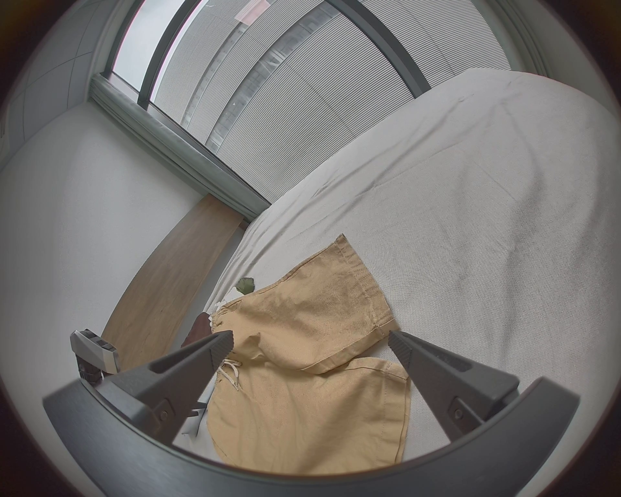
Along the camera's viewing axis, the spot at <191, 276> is 0.960 metres out.
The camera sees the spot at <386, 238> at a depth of 0.264 metres.
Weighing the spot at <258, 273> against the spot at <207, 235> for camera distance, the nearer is the spot at <258, 273>.
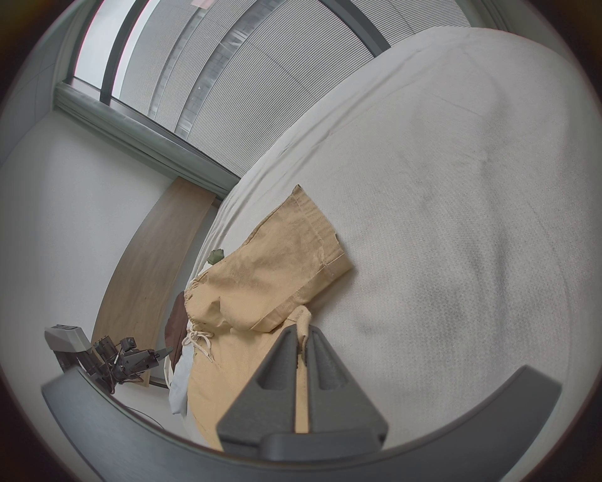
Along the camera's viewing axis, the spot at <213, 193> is 1.329 metres out.
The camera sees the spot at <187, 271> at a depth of 0.977 metres.
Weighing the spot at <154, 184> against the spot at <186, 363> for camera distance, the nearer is the spot at <186, 363>.
